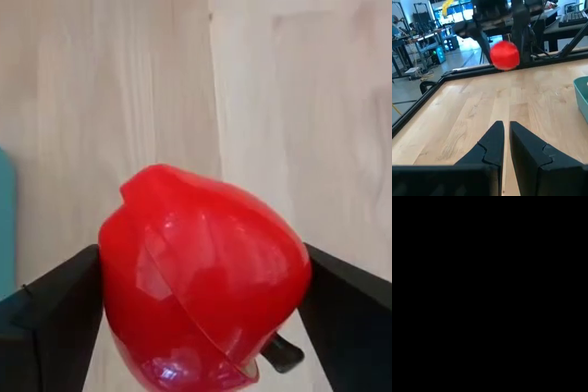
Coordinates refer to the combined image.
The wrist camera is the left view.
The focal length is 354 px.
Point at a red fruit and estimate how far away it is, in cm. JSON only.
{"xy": [202, 277], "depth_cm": 7.4}
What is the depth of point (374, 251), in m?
0.234
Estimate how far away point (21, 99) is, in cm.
28.0
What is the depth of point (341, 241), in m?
0.237
